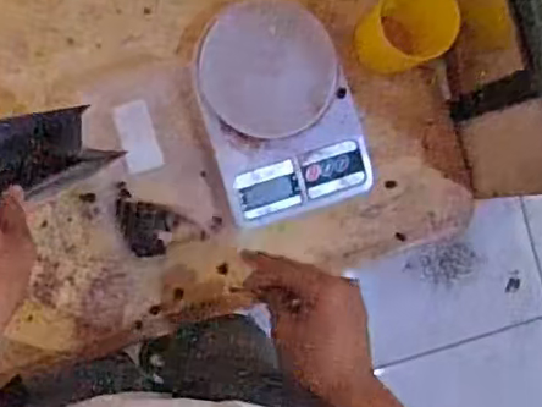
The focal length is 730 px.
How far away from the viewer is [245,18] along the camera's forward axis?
67.0 centimetres

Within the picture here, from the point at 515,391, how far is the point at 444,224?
979 millimetres

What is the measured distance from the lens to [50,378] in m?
0.66

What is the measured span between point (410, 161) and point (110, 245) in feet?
0.98

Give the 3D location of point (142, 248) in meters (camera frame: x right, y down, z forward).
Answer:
(-0.119, 0.042, 0.669)

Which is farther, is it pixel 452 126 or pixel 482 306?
pixel 482 306

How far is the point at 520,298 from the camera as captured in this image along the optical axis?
1.55 m

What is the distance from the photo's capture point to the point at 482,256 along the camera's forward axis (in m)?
1.55

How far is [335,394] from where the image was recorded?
535mm

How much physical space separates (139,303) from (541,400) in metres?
1.17

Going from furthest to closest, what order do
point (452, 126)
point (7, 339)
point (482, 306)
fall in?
1. point (482, 306)
2. point (452, 126)
3. point (7, 339)

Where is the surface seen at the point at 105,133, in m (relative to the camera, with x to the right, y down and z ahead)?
(-0.150, -0.063, 0.655)

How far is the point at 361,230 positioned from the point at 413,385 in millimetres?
1014

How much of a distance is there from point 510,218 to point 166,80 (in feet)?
3.39

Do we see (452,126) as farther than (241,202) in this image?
Yes

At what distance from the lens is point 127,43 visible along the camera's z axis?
2.211ft

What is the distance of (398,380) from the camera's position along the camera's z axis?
164.2cm

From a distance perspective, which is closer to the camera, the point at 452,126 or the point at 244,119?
the point at 244,119

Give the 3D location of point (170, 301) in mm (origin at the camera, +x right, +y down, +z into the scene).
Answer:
(-94, 91, 676)

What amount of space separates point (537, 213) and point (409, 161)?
0.88m

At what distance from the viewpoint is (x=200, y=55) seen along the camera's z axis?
663 mm

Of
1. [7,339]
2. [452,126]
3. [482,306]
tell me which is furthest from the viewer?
[482,306]

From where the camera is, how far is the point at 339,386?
0.53 m
